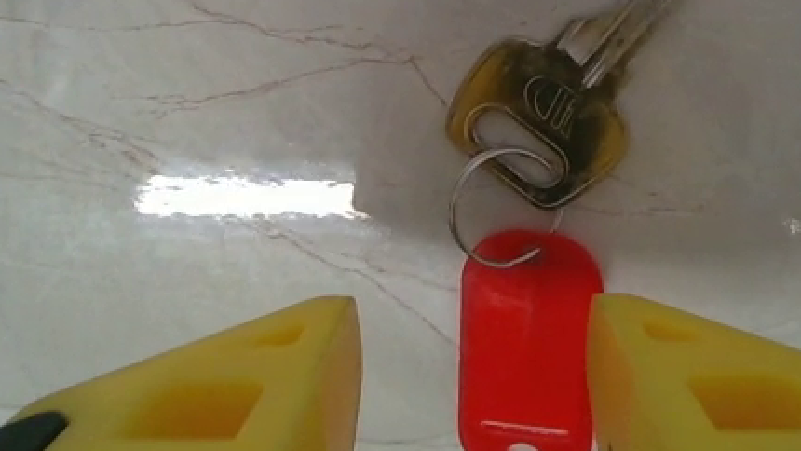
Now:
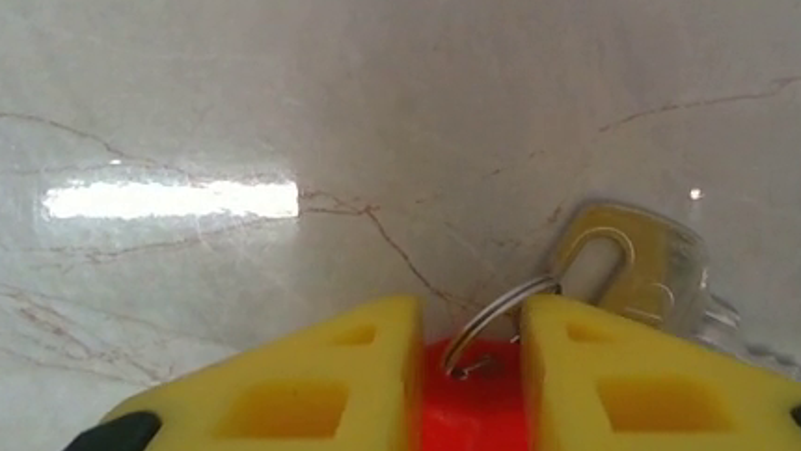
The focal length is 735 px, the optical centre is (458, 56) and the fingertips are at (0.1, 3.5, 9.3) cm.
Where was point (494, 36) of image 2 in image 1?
out of view
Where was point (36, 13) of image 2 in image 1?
out of view
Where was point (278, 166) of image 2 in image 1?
[336, 21]
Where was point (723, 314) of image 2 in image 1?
[734, 165]
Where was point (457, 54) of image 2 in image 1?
out of view
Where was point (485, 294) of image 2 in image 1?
[513, 140]
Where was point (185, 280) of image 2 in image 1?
[258, 125]
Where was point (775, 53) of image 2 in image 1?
out of view
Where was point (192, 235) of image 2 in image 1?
[264, 84]
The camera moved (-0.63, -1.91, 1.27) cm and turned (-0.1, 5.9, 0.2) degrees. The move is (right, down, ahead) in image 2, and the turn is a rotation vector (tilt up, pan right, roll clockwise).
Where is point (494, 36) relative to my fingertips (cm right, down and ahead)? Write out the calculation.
Match in image 1: out of view, so can't triangulate
Depth by eye ≈ 8.6 cm
Right of the camera = (x - centre x) × depth / focal length = (494 - 458) × 8.6 / 735 = 0.4 cm
Down from the camera = (y - centre y) × depth / focal length = (36 - 56) × 8.6 / 735 = -0.2 cm
From the fingertips = (right, down, depth) - fingertips = (0.4, -0.2, 8.6) - (0.1, 3.5, 9.3) = (0.3, -3.7, -0.7) cm
Between the fingers? no
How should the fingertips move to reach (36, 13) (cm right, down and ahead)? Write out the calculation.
Match in image 1: out of view, so can't triangulate
Depth by eye ≈ 8.8 cm
Right of the camera = (x - centre x) × depth / focal length = (36 - 458) × 8.8 / 735 = -5.1 cm
Down from the camera = (y - centre y) × depth / focal length = (13 - 56) × 8.8 / 735 = -0.5 cm
From the fingertips = (right, down, depth) - fingertips = (-5.1, -0.5, 8.8) - (0.1, 3.5, 9.3) = (-5.2, -4.0, -0.5) cm
Between the fingers? no
